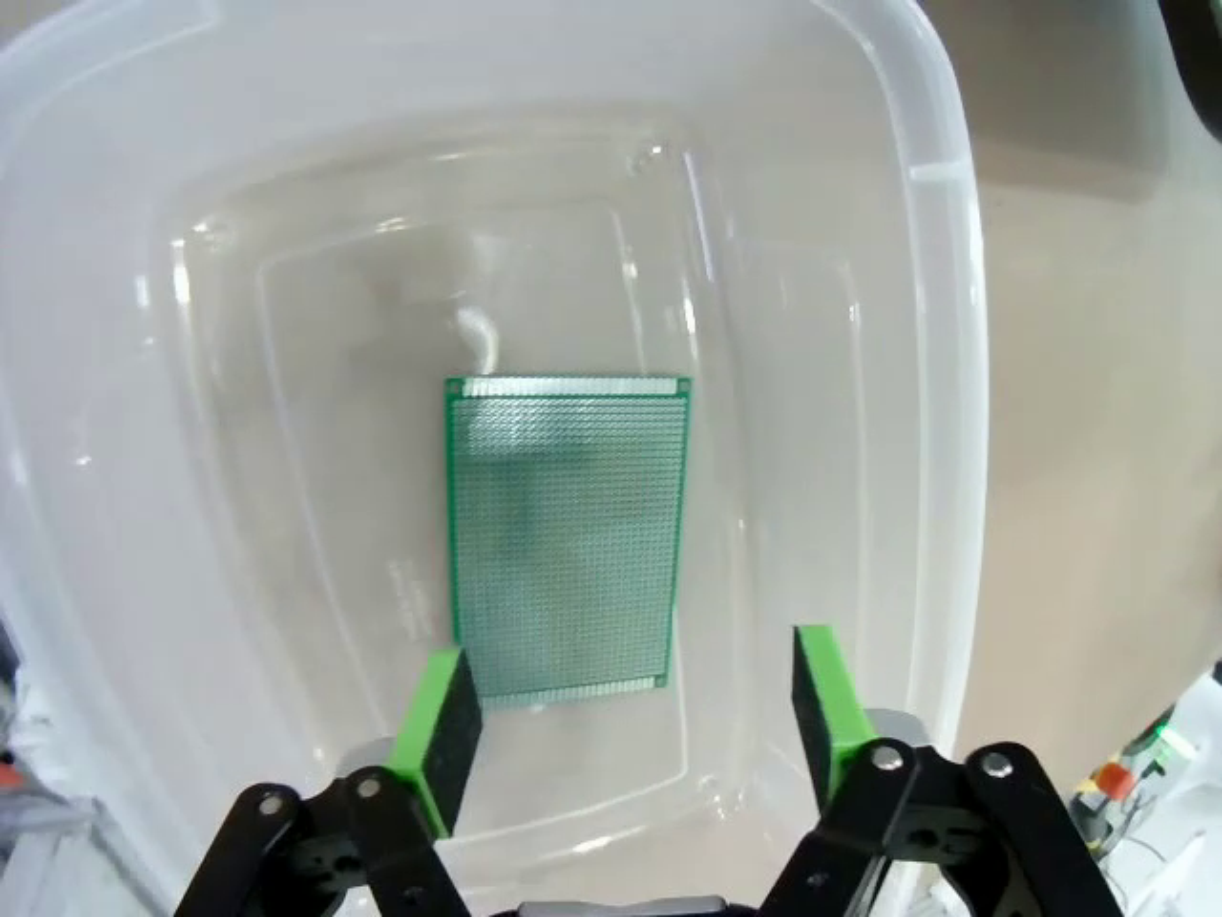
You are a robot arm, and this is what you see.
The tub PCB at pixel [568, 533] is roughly 3.2 inches across.
